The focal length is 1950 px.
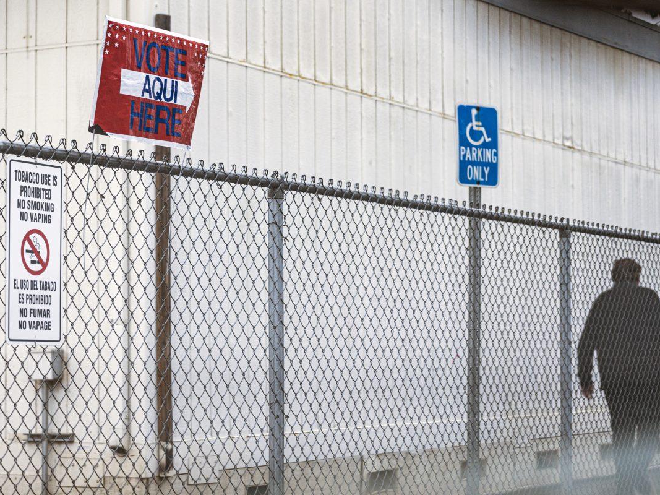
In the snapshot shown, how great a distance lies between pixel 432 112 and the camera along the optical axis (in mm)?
18156

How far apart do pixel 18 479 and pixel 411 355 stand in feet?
14.9

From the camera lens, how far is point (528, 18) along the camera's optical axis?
68.4 ft

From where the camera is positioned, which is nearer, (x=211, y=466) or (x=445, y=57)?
(x=211, y=466)

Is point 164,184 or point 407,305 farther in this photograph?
point 407,305

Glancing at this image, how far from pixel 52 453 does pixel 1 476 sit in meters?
0.41

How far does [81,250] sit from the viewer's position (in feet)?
45.0

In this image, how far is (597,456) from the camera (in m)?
15.8

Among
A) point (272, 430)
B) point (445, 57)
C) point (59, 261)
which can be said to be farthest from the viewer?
point (445, 57)

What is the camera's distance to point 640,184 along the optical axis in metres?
23.7

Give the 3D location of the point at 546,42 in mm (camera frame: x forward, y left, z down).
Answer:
(21094, -2346, -2222)

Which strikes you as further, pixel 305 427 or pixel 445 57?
pixel 445 57

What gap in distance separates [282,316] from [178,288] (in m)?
3.69

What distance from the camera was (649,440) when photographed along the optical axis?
14539 millimetres

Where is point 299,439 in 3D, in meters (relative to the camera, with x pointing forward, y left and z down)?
(14.70, 0.23, 1.45)

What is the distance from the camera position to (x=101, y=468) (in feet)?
42.8

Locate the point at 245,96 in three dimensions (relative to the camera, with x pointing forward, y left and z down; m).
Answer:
(14.81, 0.64, -1.15)

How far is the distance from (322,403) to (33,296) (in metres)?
8.32

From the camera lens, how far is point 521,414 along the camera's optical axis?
18.3 m

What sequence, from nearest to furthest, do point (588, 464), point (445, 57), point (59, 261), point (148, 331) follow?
point (59, 261) < point (148, 331) < point (588, 464) < point (445, 57)

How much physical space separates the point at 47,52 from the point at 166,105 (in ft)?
20.1

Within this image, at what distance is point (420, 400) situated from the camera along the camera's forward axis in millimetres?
16844

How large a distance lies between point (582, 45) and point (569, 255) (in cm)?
1059
